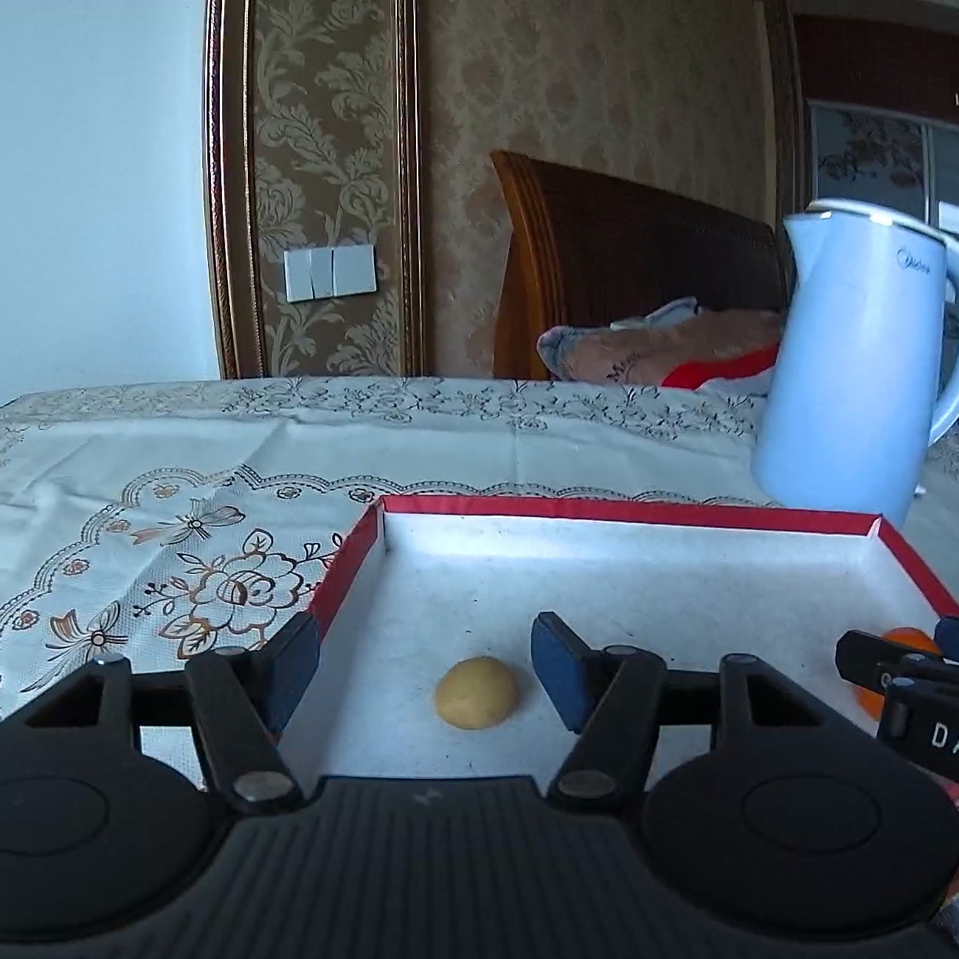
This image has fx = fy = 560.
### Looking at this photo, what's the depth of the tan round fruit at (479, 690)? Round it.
19 cm

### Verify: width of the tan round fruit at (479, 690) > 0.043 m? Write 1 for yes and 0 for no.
0

